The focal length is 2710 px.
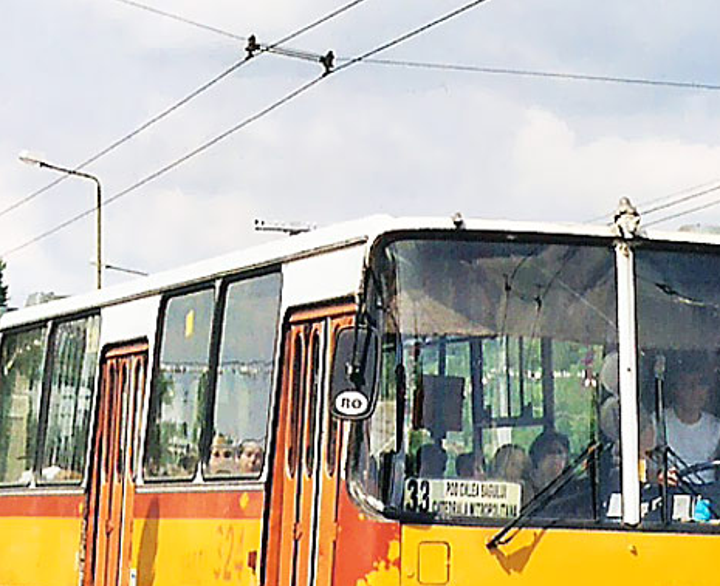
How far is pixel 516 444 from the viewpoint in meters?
12.4

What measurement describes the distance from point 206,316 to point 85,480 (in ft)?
7.48

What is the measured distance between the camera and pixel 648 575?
12338 millimetres

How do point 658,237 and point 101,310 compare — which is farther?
point 101,310

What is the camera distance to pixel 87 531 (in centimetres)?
1700

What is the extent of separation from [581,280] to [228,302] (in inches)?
111

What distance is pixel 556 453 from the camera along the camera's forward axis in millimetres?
12452

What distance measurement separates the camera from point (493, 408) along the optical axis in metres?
12.4

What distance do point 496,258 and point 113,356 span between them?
4918 mm

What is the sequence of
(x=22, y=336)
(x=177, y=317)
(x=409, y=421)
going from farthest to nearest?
(x=22, y=336) → (x=177, y=317) → (x=409, y=421)

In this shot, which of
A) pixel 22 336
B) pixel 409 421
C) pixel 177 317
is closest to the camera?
pixel 409 421

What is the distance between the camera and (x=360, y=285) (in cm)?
1266

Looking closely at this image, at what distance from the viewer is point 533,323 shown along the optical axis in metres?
12.6

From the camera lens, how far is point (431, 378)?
40.7 feet

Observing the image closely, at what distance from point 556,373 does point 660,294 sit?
0.68 meters

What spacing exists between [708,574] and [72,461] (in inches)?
248

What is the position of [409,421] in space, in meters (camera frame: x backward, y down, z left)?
(-12.36, 0.59, -0.23)

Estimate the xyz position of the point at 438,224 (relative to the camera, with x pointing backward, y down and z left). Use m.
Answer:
(-12.61, -0.32, -0.37)

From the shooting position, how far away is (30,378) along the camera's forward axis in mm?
19252

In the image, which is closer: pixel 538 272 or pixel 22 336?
pixel 538 272

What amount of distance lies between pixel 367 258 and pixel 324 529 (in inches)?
50.7

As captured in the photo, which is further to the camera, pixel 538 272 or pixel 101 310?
pixel 101 310

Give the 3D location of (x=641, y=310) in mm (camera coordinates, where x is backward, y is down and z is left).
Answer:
(-12764, 80, -1328)
